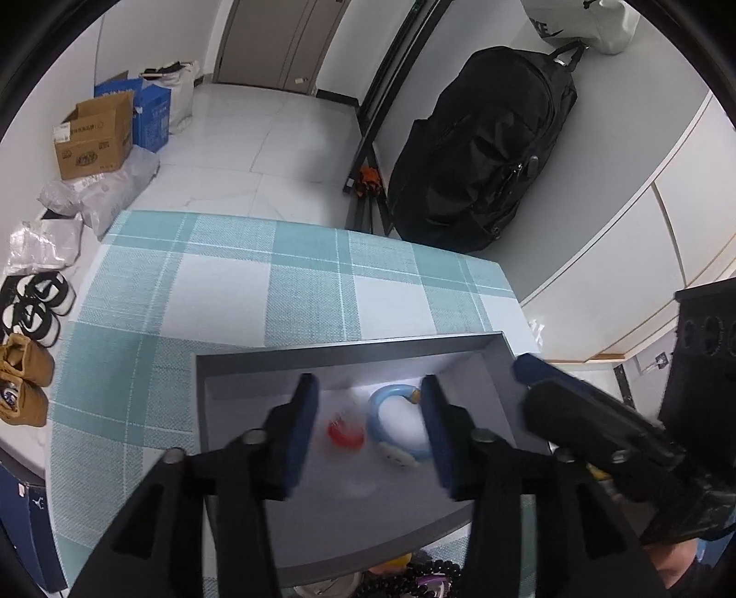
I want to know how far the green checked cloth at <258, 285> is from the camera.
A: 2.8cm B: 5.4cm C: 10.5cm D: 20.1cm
D

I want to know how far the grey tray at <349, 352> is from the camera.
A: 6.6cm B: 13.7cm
B

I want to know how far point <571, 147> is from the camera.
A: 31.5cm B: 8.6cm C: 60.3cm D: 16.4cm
A

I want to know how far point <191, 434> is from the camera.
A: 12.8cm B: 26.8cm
A

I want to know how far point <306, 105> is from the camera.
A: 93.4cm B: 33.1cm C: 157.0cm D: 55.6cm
C

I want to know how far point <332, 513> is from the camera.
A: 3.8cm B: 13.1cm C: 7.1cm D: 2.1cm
B

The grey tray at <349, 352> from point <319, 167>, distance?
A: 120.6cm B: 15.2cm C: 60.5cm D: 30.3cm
A

